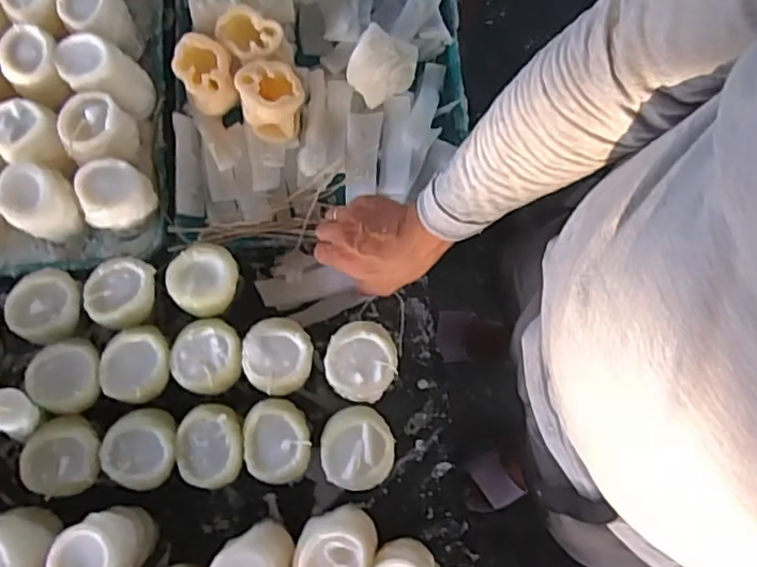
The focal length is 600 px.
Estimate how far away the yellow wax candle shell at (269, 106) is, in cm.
67.2
